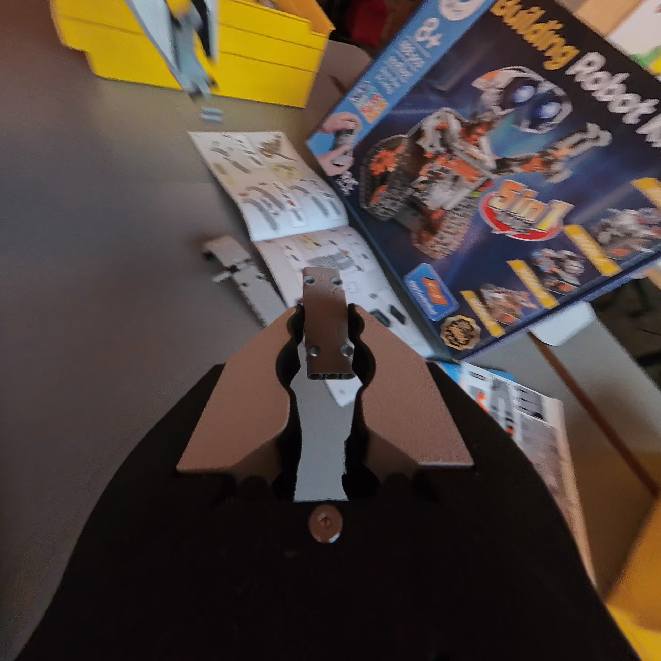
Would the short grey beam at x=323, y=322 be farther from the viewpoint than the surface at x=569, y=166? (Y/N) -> N
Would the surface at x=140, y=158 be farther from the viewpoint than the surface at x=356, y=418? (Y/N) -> Y
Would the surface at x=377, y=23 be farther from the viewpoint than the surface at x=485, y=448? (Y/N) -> Y
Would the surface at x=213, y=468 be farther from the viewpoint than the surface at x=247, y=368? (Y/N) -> N
